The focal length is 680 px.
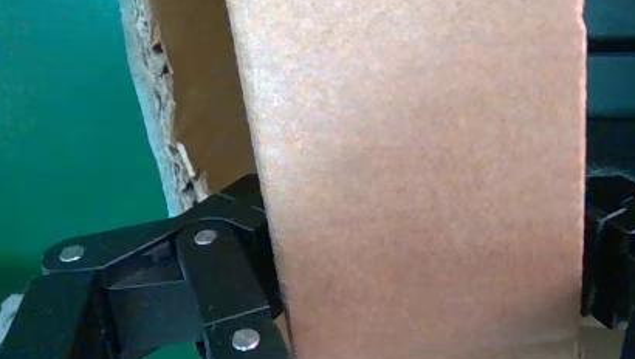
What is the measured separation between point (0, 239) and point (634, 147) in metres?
1.361

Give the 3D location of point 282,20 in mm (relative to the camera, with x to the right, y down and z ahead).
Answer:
(-5, -25, 106)

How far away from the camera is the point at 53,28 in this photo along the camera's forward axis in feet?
3.614

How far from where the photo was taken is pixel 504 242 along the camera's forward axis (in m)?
0.119

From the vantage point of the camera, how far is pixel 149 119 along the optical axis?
0.686ft

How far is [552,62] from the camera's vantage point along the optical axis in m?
0.105

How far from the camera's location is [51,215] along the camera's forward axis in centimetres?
135.7

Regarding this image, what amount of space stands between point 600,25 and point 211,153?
0.880 feet

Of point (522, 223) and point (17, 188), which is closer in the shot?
point (522, 223)

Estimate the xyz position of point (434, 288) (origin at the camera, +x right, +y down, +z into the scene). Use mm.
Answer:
(22, 20, 124)

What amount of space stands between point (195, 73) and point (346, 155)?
0.113 meters

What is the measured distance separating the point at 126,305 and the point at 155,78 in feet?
0.321

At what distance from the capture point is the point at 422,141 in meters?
0.112

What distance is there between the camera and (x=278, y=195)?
0.119 meters

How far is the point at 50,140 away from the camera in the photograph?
1244mm

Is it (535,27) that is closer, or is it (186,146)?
(535,27)

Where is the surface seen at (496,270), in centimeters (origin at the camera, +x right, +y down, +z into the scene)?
(3.3, 1.6, 12.1)

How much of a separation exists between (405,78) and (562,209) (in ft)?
0.120

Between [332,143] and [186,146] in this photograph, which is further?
[186,146]

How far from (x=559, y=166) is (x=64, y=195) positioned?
1312 mm

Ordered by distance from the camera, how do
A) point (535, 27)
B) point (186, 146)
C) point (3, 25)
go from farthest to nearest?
point (3, 25) > point (186, 146) > point (535, 27)

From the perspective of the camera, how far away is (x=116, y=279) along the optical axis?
120 mm

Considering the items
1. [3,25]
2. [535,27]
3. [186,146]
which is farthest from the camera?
[3,25]
